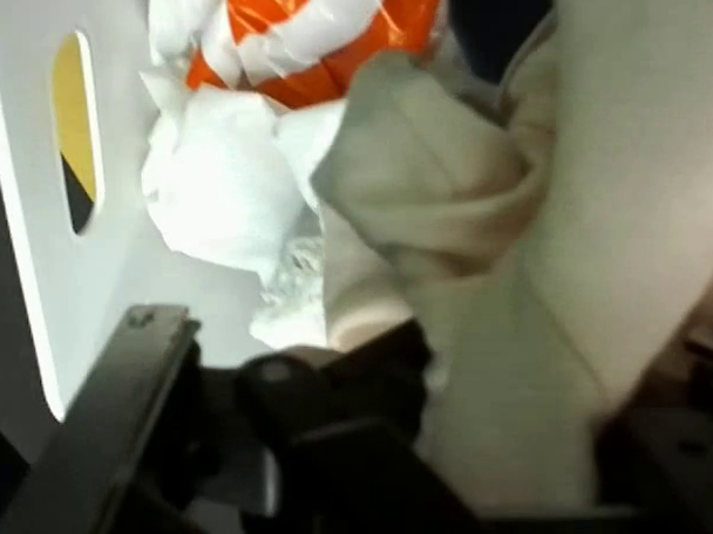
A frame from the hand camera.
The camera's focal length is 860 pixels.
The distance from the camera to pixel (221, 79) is 33.9 centimeters.
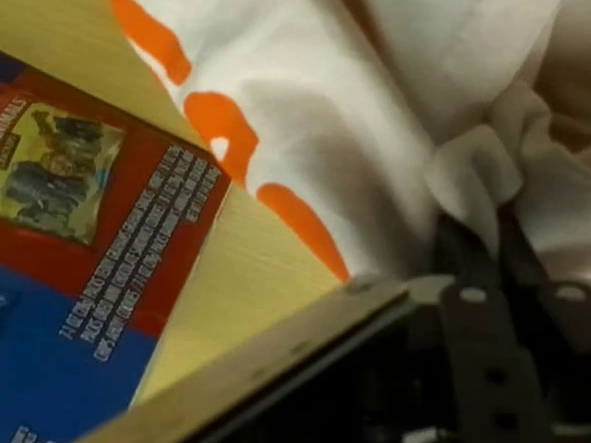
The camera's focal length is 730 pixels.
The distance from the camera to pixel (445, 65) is 18.9 centimeters.
